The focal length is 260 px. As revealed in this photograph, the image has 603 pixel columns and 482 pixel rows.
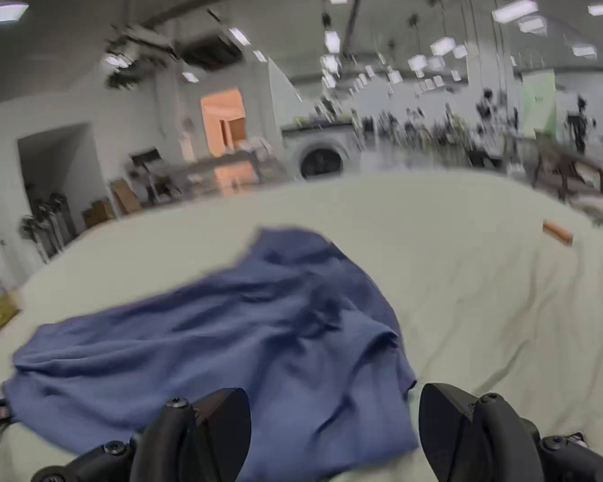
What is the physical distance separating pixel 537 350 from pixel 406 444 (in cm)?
15.8

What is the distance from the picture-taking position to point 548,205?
0.47 meters

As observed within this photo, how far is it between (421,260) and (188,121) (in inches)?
302.38

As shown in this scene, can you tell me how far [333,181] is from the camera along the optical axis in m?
0.91

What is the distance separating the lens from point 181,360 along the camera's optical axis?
0.22 m

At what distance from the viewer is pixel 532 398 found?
0.11 metres

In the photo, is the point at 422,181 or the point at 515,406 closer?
the point at 515,406

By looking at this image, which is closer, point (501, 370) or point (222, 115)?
point (501, 370)

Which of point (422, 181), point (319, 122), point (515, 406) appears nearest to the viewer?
point (515, 406)

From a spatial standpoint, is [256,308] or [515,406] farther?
[256,308]

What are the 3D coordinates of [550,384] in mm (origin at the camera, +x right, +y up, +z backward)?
(201, -111, -114)

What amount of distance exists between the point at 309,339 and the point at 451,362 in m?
0.13

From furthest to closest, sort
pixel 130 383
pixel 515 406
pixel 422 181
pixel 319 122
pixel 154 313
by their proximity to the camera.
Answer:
1. pixel 319 122
2. pixel 422 181
3. pixel 154 313
4. pixel 130 383
5. pixel 515 406

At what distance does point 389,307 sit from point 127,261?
62.8 centimetres

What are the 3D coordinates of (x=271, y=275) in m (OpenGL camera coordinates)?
(-0.038, -0.043, -0.316)

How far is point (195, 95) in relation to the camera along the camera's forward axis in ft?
20.12

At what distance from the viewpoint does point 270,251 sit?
366mm

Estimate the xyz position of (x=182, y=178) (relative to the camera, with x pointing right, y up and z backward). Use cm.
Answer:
(-107.1, 57.3, -212.6)

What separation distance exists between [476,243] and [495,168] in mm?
4880

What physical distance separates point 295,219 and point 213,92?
7366mm

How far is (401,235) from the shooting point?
413mm

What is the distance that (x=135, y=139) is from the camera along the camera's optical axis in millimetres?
5294

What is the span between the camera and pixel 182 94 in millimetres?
5899
